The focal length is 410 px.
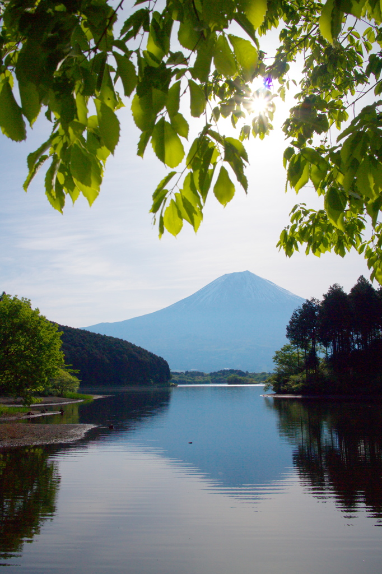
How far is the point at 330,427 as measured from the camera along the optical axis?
2742cm

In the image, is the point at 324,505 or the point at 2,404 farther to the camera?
the point at 2,404

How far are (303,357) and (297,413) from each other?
31878 millimetres

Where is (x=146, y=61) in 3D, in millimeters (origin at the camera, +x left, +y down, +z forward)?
(164, -826, 1493)

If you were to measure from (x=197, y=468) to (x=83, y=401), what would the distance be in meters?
43.8

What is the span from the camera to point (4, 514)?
9859mm

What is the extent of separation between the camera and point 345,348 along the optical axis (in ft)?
206

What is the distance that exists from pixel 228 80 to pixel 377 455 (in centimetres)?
1990

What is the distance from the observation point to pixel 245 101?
1.95 m

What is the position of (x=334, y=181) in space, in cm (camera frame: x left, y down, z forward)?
(-76, -56, 217)

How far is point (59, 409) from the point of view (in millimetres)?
43781

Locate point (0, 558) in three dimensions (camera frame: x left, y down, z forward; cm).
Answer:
(354, 503, 755)

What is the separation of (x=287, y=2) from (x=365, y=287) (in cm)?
6008

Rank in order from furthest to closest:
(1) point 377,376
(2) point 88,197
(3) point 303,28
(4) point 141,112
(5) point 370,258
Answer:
(1) point 377,376, (3) point 303,28, (5) point 370,258, (2) point 88,197, (4) point 141,112

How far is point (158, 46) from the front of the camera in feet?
4.99

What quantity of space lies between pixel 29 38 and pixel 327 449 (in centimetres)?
2189

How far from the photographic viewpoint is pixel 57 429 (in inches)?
999

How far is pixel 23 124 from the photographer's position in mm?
1268

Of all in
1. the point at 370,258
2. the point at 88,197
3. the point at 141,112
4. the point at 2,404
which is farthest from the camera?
the point at 2,404

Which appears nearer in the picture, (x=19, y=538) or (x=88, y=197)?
(x=88, y=197)

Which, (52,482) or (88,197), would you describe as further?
(52,482)

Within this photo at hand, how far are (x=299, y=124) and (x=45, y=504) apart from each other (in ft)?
37.9

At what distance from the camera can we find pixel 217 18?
1.33 meters
